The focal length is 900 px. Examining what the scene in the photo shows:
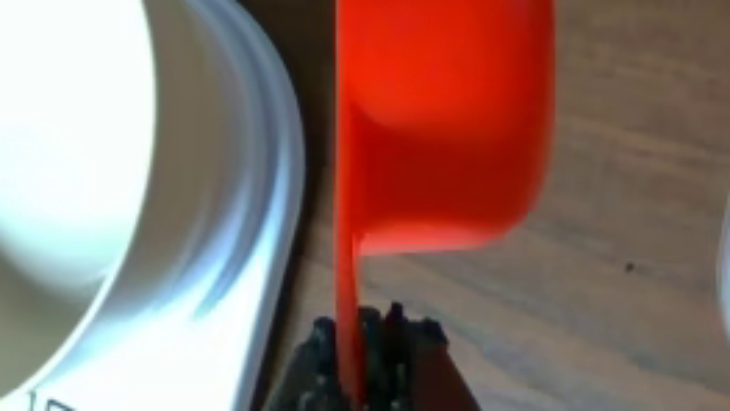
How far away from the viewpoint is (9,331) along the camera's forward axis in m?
0.307

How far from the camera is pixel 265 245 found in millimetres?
301

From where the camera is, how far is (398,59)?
95 millimetres

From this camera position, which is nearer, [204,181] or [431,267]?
[204,181]

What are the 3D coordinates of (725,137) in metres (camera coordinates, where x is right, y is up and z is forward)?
(0.107, 0.021, 0.269)

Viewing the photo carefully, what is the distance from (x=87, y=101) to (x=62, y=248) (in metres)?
0.053

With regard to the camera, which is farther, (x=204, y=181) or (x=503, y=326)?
(x=503, y=326)

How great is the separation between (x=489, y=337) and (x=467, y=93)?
20.7cm

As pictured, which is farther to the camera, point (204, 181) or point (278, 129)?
point (278, 129)

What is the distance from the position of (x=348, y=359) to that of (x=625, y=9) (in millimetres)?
223

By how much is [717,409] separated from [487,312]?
0.071 meters

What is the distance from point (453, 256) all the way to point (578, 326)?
4.4 cm

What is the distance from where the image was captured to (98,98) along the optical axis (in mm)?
309

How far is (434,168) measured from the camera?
0.098 metres

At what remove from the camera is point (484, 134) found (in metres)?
0.098

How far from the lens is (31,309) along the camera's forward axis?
1.038 feet

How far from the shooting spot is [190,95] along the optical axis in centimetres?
24.9

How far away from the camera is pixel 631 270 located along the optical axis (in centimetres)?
27.9

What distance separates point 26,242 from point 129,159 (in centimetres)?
5.5

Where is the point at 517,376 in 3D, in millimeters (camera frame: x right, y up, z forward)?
(47, -52, 291)

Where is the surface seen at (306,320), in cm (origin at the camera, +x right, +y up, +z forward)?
(-2.0, -3.9, 31.8)
